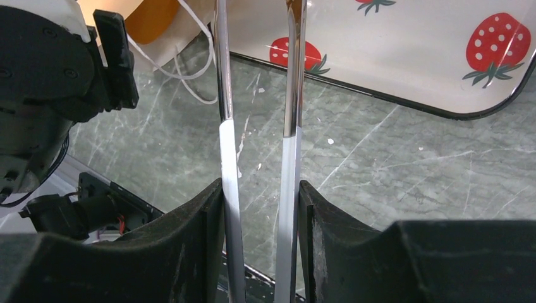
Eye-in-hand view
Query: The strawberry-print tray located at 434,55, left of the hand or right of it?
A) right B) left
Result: A)
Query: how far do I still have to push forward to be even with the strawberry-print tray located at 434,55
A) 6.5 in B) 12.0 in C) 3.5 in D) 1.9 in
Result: A)
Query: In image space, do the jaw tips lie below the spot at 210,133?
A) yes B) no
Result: A)
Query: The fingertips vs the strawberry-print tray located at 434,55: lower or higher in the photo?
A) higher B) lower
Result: B)
